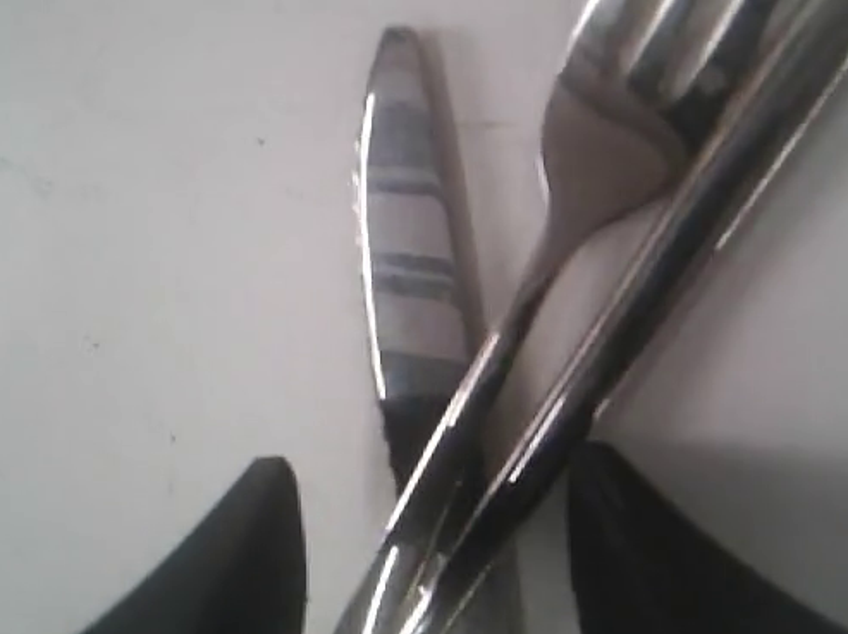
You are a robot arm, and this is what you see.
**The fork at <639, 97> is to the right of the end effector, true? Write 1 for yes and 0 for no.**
1

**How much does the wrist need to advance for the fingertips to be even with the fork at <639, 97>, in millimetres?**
21 millimetres

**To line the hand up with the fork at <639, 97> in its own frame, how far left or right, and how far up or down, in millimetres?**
right by 31 millimetres and up by 62 millimetres

